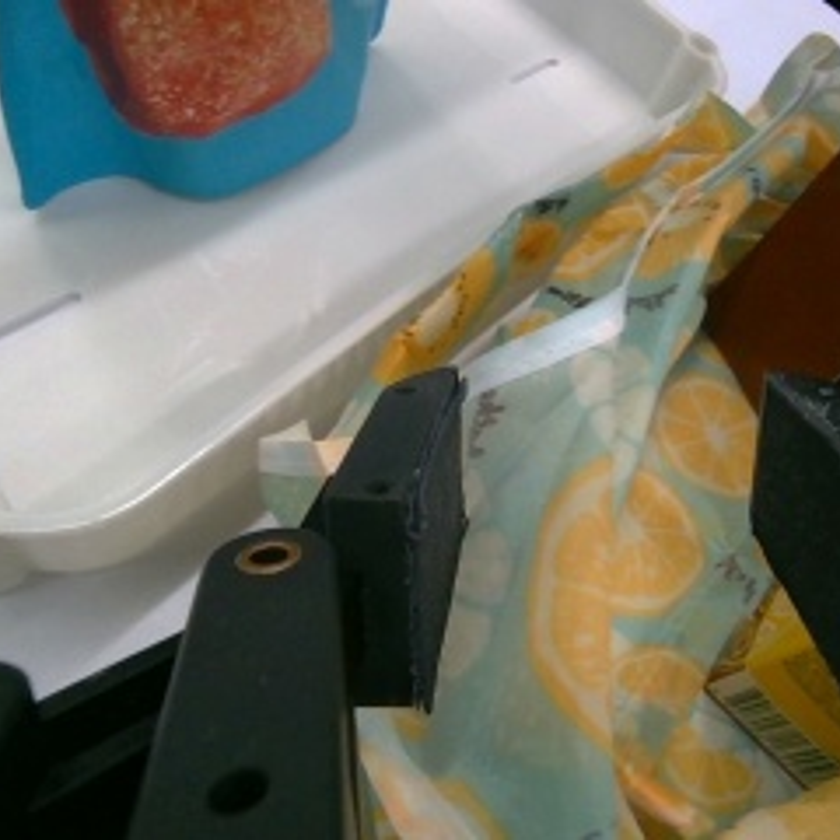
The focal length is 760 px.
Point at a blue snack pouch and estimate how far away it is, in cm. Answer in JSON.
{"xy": [183, 96], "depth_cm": 20.4}
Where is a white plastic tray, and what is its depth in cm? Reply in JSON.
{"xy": [57, 355], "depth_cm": 19.6}
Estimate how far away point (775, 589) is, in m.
0.228
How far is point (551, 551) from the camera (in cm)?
12.6
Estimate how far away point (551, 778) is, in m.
0.111
